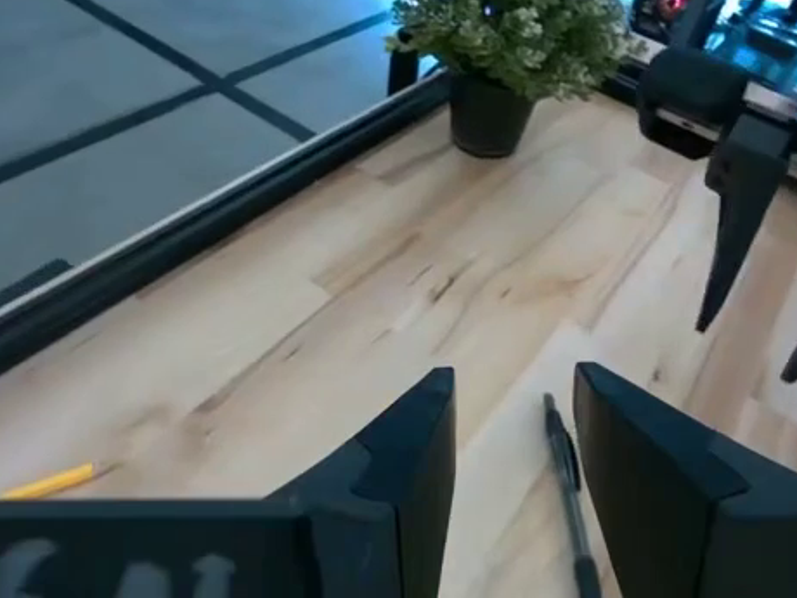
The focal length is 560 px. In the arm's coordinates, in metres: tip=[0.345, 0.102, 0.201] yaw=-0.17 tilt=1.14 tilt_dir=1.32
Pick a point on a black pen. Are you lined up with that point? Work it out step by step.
Black pen: at (565, 460)
Going straight down, the gripper lands: below the picture
Gap right in the picture ≈ 0.086 m
Gap up in the picture ≈ 0.097 m
Picture right, in the arm's axes = (cos(yaw), sin(yaw)) = (cos(-0.17), sin(-0.17)) = (0.986, -0.169)
Picture up, in the arm's axes = (-sin(yaw), cos(yaw)) = (0.169, 0.986)
Move = gap right × picture right + gap up × picture up = 0.086 × (0.986, -0.169) + 0.097 × (0.169, 0.986) = (0.101, 0.081) m
Target = tip + move = (0.345, 0.102) + (0.101, 0.081) = (0.446, 0.183) m
Length of the move = √(0.101² + 0.081²) = 0.129 m
Lined up (within 0.02 m)? 0.129 ≥ 0.02, so no
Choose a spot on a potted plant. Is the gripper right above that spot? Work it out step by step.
Potted plant: at (522, 32)
Going straight down, the gripper lands: below the picture
Gap right in the picture ≈ 0.039 m
Gap up in the picture ≈ 0.322 m
Picture right, in the arm's axes = (cos(yaw), sin(yaw)) = (cos(-0.17), sin(-0.17)) = (0.986, -0.169)
Picture up, in the arm's axes = (-sin(yaw), cos(yaw)) = (0.169, 0.986)
Move = gap right × picture right + gap up × picture up = 0.039 × (0.986, -0.169) + 0.322 × (0.169, 0.986) = (0.093, 0.311) m
Target = tip + move = (0.345, 0.102) + (0.093, 0.311) = (0.438, 0.413) m
Length of the move = √(0.093² + 0.311²) = 0.325 m
Lined up (within 0.02 m)? 0.325 ≥ 0.02, so no
